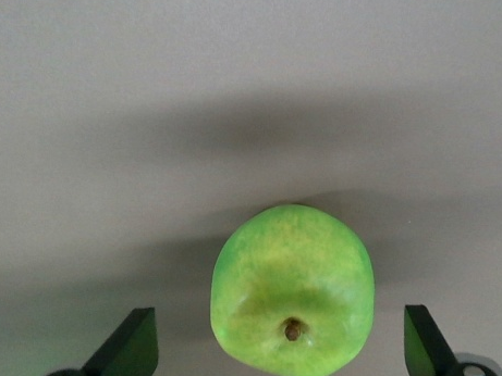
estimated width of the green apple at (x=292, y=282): 74 mm
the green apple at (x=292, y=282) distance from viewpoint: 175 mm
